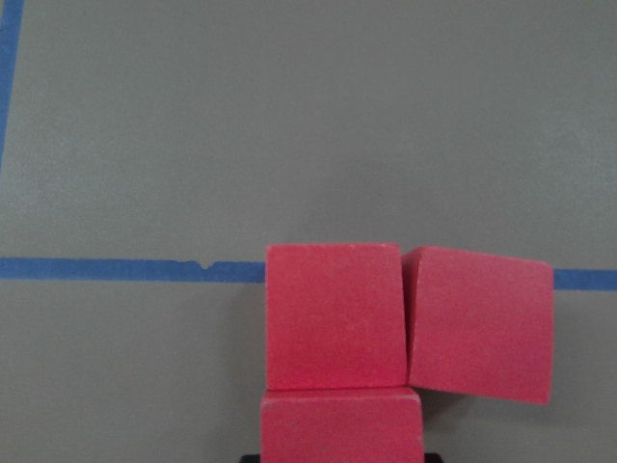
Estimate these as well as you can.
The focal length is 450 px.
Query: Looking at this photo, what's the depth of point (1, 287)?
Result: approx. 20.2 cm
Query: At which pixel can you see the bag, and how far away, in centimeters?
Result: no bag in this image
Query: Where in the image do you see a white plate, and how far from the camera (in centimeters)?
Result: not in frame
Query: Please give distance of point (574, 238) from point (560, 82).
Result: approx. 8.3 cm
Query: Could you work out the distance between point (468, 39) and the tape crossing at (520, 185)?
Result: not found
